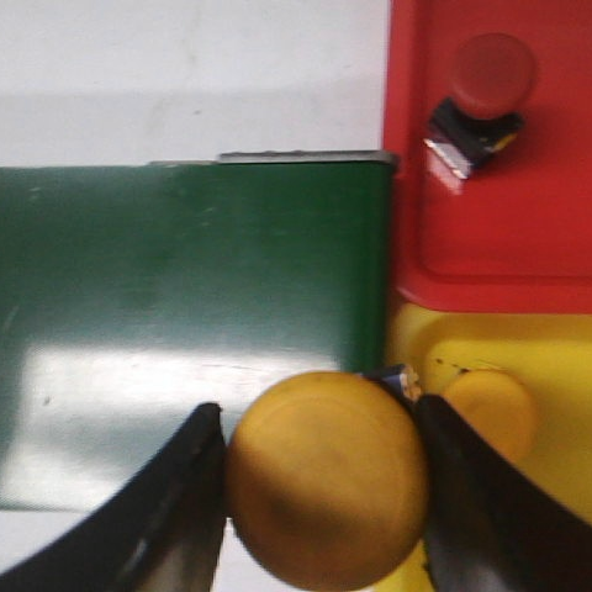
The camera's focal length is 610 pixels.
Which is nearer in depth, the red cap @ (495, 67) or the red tray @ (590, 218)?
=> The red cap is closer to the camera.
How wide does the red cap @ (495, 67) measure? (in cm)
=> Best guess: 3.4 centimetres.
